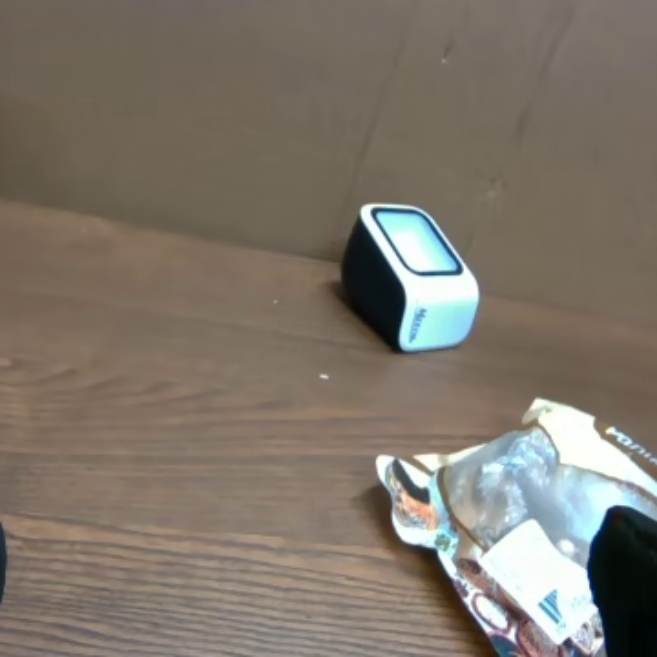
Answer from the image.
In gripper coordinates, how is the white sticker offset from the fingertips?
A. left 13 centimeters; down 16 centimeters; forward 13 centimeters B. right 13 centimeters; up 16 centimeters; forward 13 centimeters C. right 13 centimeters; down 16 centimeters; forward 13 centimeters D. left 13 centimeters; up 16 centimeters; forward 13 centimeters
C
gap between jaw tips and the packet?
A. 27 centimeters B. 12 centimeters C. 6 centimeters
A
